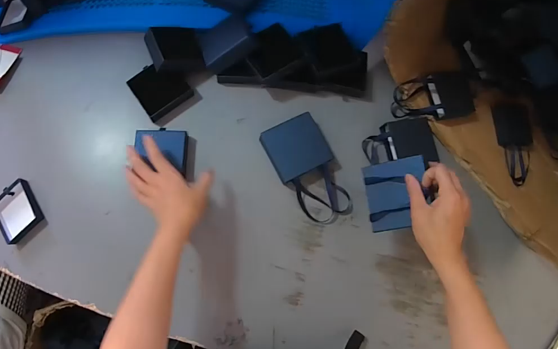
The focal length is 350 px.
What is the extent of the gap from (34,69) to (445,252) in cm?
76.8

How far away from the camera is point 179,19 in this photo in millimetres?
579

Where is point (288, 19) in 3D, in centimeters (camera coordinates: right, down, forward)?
(1.7, -29.6, 62.2)

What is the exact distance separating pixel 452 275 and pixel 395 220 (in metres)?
0.116

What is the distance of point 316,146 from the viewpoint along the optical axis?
1.877ft

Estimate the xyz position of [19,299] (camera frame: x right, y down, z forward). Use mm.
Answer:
(-640, 273, 639)

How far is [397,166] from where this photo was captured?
45.8cm

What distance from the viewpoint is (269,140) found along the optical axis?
1.879ft

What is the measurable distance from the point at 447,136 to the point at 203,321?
0.582 m

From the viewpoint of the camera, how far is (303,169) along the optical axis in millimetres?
566

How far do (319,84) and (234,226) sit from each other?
0.282 metres

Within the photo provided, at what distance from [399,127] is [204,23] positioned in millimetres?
391

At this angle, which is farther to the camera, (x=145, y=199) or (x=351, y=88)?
(x=351, y=88)

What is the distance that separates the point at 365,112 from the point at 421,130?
0.359ft

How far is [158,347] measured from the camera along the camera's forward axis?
13.66 inches

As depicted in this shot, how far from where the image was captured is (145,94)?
1.830 feet

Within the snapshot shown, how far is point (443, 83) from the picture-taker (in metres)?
0.624

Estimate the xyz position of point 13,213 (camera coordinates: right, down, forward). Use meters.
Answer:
(-0.485, 0.049, 0.501)

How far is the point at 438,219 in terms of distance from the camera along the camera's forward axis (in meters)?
0.383
